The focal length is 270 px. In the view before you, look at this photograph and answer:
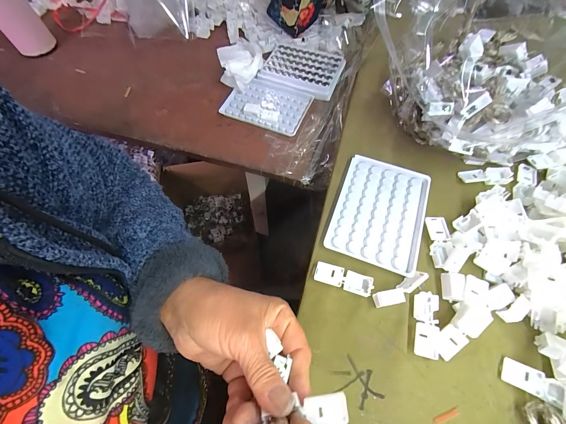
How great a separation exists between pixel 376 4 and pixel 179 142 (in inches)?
11.71

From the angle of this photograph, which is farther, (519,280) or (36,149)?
(519,280)

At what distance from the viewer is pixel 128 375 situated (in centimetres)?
22.7

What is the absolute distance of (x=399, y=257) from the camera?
11.00 inches

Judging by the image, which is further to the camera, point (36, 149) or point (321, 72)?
point (321, 72)

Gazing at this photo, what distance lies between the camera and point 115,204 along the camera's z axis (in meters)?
0.295

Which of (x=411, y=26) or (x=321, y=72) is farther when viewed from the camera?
(x=321, y=72)

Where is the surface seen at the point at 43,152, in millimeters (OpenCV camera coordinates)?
(-185, -46, 210)

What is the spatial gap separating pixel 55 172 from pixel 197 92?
0.293 metres

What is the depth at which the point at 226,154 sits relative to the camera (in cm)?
39.5

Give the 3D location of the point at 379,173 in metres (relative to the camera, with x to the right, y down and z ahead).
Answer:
(0.115, -0.047, 0.327)

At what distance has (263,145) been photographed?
1.330ft

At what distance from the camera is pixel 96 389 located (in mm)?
196

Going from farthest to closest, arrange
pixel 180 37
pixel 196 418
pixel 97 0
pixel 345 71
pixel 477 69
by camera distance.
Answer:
pixel 97 0
pixel 180 37
pixel 345 71
pixel 196 418
pixel 477 69

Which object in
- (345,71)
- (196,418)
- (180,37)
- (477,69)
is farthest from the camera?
(180,37)

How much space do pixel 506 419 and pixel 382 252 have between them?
16.1 cm

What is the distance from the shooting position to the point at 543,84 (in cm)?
28.9

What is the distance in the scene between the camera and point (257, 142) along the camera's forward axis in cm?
41.0

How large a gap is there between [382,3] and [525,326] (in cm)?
34.2

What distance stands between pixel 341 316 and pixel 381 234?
98 mm

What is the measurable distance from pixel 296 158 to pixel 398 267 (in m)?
0.203

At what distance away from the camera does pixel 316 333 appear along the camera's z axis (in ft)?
0.820

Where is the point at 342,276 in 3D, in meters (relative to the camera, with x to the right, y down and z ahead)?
(0.059, 0.064, 0.268)
